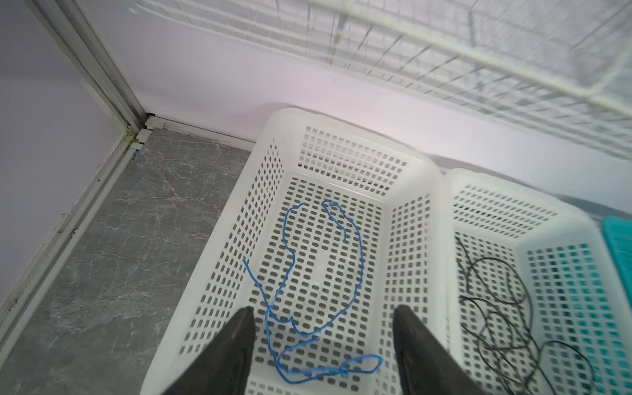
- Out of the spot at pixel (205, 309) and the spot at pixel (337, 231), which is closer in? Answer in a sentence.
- The spot at pixel (205, 309) is nearer.
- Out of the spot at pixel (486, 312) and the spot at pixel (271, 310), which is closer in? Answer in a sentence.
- The spot at pixel (271, 310) is nearer.
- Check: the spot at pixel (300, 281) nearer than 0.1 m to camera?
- No
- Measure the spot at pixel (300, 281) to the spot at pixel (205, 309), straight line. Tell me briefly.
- roughly 0.129 m
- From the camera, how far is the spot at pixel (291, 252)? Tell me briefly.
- 0.337 m from the camera.
